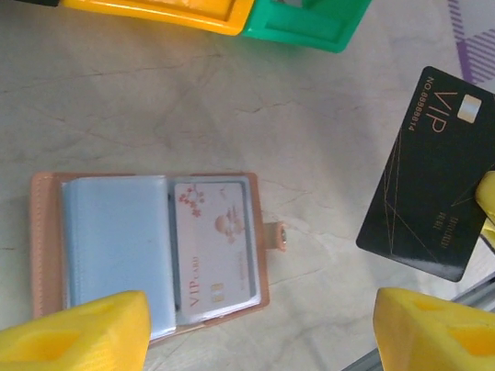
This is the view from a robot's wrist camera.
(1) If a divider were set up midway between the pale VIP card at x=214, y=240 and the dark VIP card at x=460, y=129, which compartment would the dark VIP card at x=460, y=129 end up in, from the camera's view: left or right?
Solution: Right
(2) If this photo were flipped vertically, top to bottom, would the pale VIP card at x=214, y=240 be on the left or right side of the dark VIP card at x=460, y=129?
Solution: Left
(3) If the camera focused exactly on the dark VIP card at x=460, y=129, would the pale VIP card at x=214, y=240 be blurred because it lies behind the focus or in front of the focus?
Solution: Behind the focus
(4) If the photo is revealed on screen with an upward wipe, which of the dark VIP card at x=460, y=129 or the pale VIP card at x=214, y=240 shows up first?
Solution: The pale VIP card
